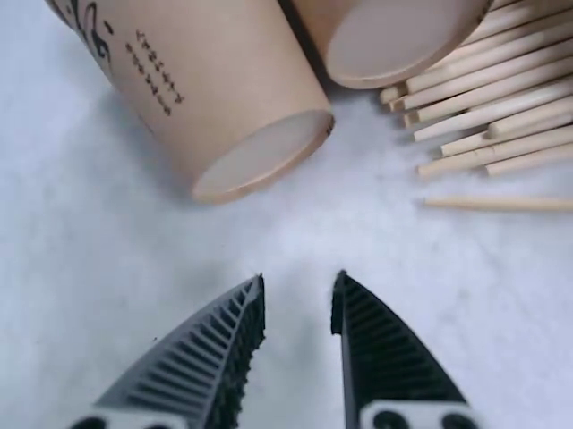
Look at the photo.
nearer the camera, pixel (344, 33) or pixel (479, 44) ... pixel (344, 33)
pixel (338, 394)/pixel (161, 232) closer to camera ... pixel (338, 394)
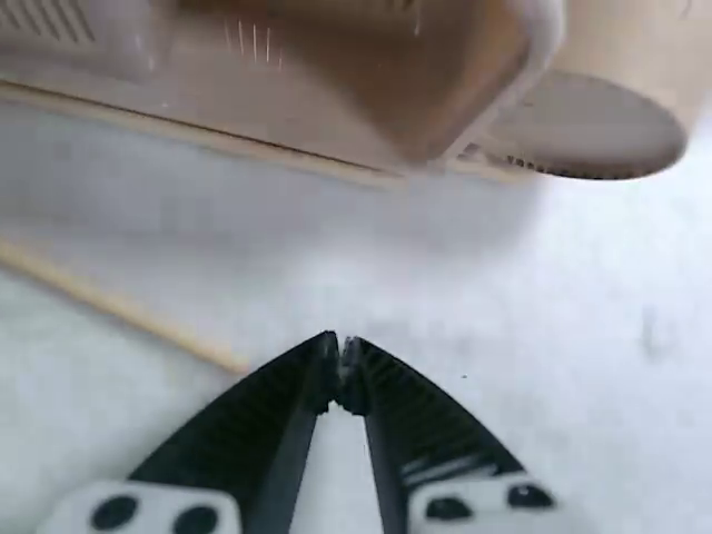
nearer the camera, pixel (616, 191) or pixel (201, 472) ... pixel (201, 472)
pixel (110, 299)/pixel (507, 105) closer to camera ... pixel (507, 105)
